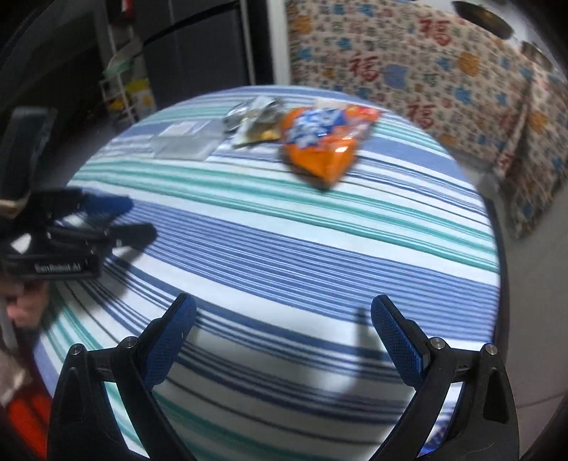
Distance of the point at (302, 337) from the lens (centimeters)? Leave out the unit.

11.8

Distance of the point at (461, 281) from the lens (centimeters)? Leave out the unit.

12.8

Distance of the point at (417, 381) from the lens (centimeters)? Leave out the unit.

5.5

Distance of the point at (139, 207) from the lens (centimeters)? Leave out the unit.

19.5

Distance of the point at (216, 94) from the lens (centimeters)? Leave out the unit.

42.3

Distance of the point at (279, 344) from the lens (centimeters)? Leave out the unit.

11.5

